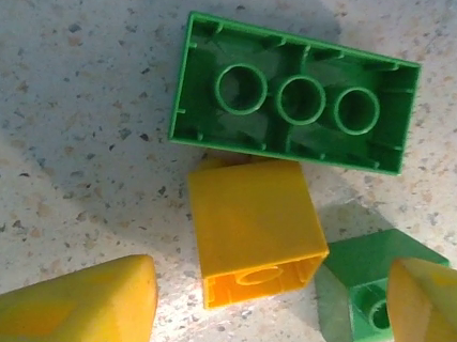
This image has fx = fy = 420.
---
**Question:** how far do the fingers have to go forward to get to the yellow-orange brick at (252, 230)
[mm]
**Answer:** 15 millimeters.

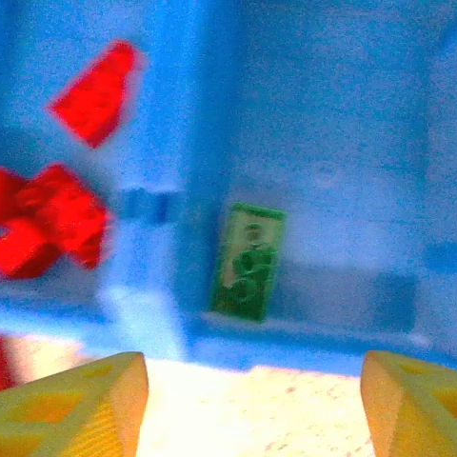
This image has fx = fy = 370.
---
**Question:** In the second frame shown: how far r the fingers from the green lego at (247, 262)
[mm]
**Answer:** 120 millimeters.

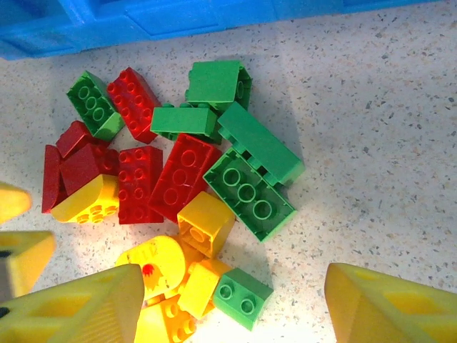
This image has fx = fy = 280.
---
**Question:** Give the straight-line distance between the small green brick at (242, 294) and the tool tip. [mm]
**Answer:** 93 millimeters.

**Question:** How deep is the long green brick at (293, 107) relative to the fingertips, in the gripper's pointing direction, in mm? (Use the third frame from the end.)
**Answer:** 40 millimeters.

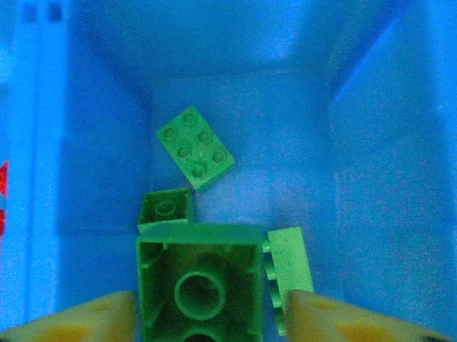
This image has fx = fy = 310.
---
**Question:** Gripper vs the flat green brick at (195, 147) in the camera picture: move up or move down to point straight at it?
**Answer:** Up.

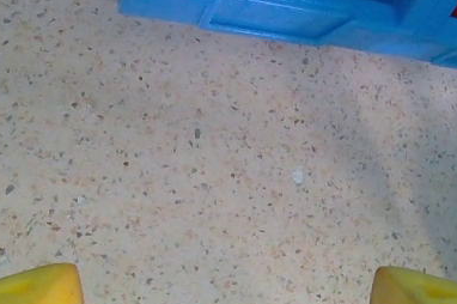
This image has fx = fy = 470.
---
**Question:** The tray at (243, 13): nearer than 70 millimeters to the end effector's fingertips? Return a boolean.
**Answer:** False

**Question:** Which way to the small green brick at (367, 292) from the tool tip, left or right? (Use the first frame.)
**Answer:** Right.

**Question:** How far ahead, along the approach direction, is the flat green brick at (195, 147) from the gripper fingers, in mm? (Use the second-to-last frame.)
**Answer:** 120 millimeters.

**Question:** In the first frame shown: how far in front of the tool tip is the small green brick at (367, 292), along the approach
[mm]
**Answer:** 12 millimeters.

